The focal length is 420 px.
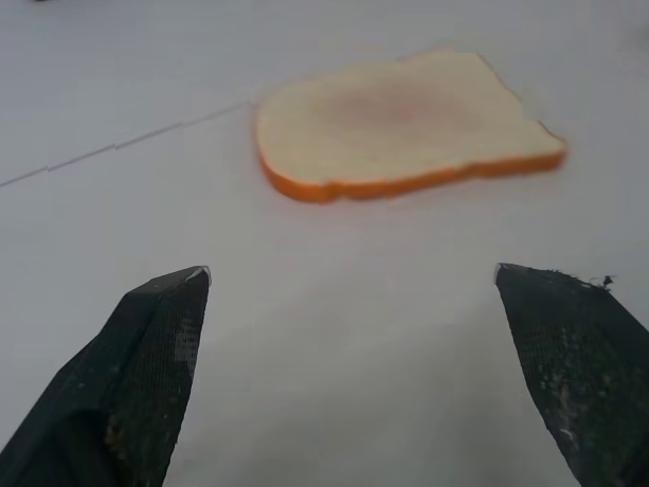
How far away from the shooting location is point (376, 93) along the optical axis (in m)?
0.233

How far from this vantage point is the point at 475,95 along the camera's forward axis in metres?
0.226

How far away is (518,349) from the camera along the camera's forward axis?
93 mm

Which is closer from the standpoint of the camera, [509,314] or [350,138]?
[509,314]

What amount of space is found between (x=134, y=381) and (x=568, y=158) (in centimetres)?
20.9

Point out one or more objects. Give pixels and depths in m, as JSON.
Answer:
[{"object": "bread", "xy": [393, 128], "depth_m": 0.212}]

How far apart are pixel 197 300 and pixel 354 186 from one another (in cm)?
11.2

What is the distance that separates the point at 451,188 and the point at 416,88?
0.245 feet

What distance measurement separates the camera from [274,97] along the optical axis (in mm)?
241

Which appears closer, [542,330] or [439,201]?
[542,330]

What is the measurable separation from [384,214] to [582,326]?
0.120 metres

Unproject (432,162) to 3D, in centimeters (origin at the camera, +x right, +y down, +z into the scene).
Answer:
(5.0, -3.7, 19.4)

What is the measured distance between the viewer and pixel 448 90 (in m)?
0.231

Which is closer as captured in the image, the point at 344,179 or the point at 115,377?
the point at 115,377

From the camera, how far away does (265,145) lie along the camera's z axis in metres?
0.212

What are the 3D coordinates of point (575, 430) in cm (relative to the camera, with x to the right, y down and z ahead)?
(4.3, 3.2, 7.2)

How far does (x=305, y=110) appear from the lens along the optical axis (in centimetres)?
22.8

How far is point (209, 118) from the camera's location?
248mm
